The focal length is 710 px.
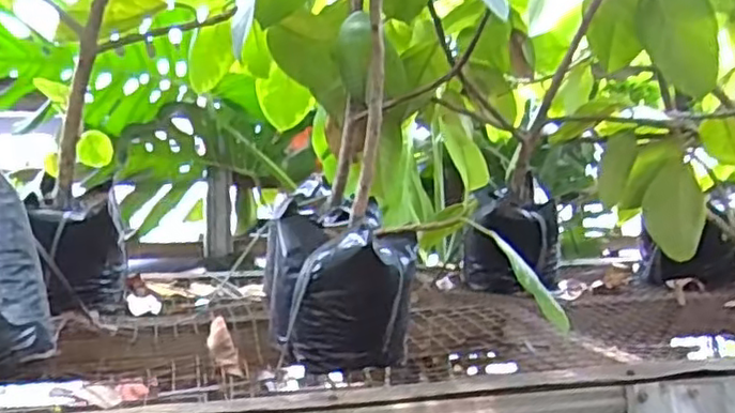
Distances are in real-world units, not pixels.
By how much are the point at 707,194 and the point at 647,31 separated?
34.0 centimetres

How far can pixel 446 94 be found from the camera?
49.58 inches

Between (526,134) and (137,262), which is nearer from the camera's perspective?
(526,134)

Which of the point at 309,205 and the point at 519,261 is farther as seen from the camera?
the point at 309,205

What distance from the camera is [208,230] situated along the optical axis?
71.66 inches

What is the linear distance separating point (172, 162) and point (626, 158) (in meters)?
1.084

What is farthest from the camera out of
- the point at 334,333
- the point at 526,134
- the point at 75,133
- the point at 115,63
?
the point at 115,63

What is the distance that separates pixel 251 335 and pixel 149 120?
0.848 m

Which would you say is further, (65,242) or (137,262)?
(137,262)

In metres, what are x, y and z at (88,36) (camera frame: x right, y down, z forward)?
(-0.332, -0.202, 0.841)

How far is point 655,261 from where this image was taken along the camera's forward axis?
1349 mm

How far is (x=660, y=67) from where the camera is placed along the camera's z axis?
1.119m

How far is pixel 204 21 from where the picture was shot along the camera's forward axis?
92.3 centimetres

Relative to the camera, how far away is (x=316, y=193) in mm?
1191

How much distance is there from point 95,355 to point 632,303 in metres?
0.809

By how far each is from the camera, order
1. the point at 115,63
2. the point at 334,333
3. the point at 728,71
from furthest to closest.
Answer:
the point at 728,71, the point at 115,63, the point at 334,333

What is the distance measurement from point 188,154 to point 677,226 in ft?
3.735

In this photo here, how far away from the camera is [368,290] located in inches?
28.84

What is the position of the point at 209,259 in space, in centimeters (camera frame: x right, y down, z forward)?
(-41.2, 13.8, 183.3)

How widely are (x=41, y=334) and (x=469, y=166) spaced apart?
43.9 centimetres

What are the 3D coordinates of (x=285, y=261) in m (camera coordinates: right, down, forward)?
(-0.089, 0.060, 0.764)

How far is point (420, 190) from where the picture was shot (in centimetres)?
164.9

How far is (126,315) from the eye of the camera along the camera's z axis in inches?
41.86
